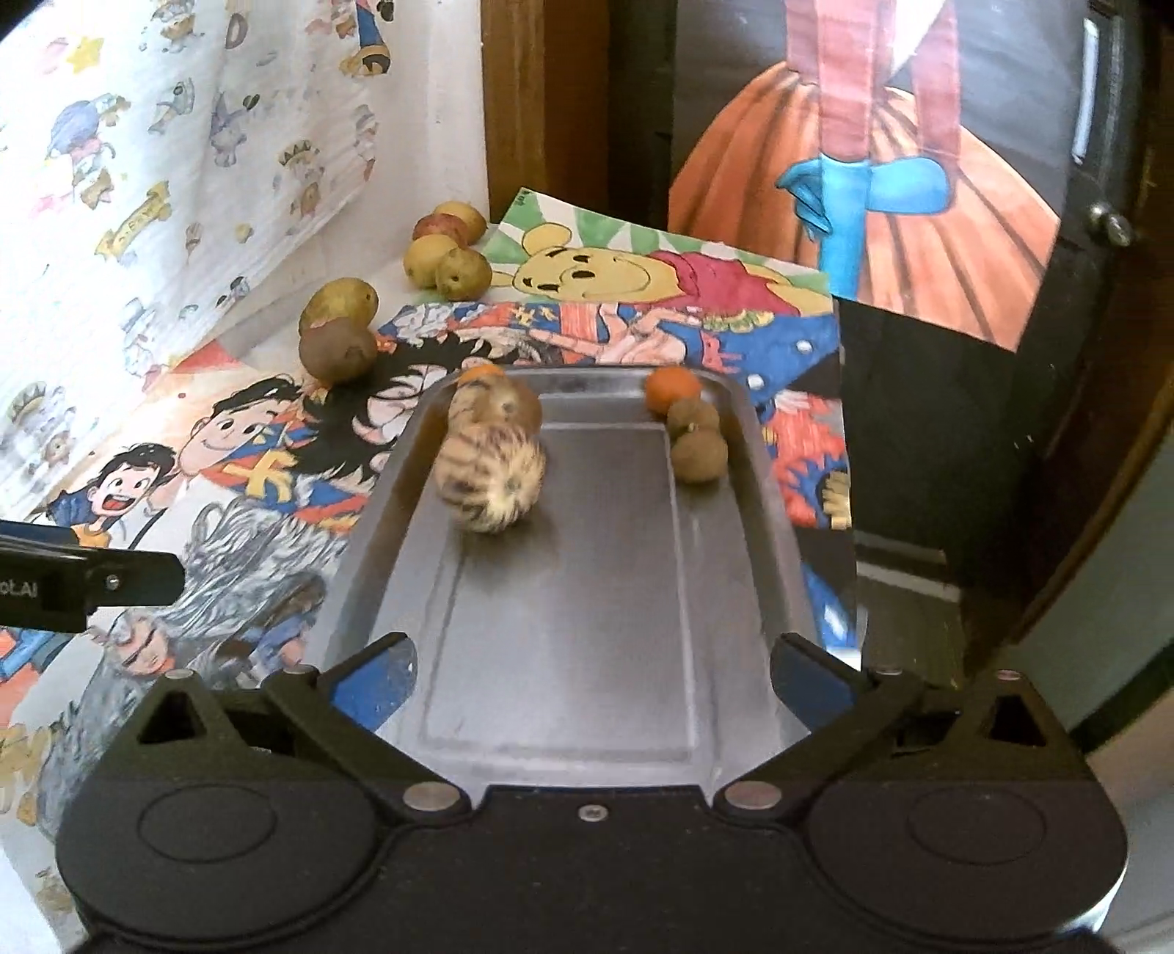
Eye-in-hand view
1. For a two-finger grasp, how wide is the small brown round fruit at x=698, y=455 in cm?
2.9 centimeters
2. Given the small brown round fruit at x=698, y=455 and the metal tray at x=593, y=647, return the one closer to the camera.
the metal tray
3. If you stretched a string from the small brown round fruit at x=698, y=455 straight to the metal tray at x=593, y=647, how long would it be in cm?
11.4 centimeters
